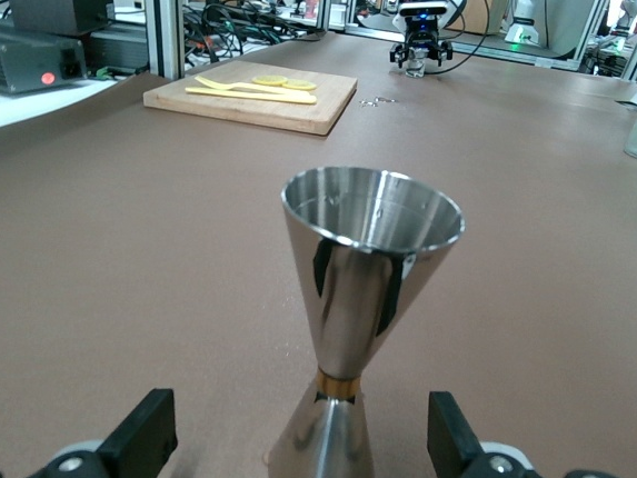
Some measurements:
Question: Camera-to-steel double-cone jigger near (362,297) range?
1. 11.0 centimetres
2. 6.8 centimetres
Answer: 1. 11.0 centimetres

Question: I need to know which is nearer the camera, the surface at (556,149) or the surface at (292,437).
1. the surface at (292,437)
2. the surface at (556,149)
Answer: 1. the surface at (292,437)

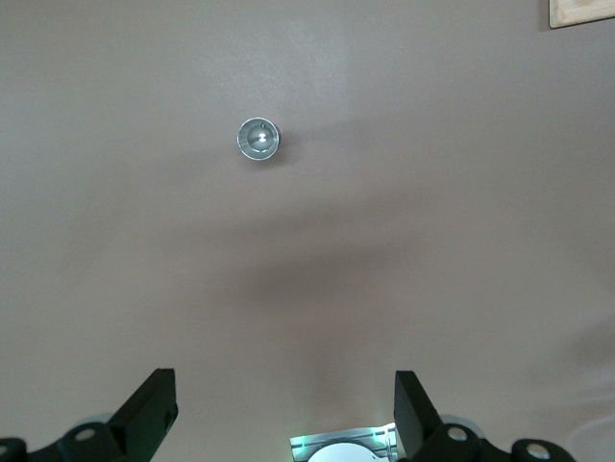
Question: Camera-to-jigger near (258,139) range?
1. 416.4 centimetres
2. 209.0 centimetres
3. 52.7 centimetres
4. 104.9 centimetres
Answer: 3. 52.7 centimetres

